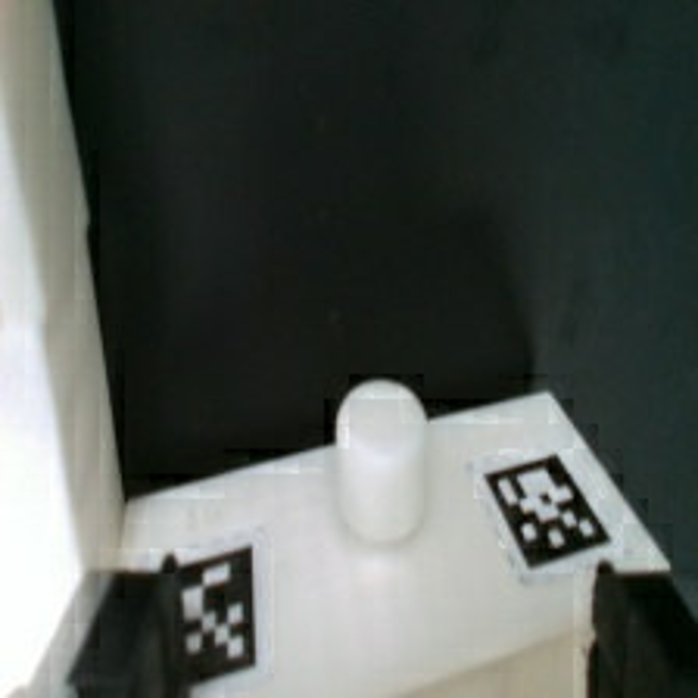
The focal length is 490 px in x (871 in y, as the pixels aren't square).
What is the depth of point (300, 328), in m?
0.12
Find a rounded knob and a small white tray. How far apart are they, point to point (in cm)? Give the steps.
Rounded knob: at (378, 462), depth ≈ 9.0 cm
Small white tray: at (422, 578), depth ≈ 9.3 cm
Difference across the image ≈ 1.5 cm
Depth difference = 9.3 − 9.0 = 0.3 cm
Straight-line distance = √(difference across the image² + depth difference²) = √(1.5² + 0.3²) = 1.5 cm
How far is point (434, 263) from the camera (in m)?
0.12
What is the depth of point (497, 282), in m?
0.13
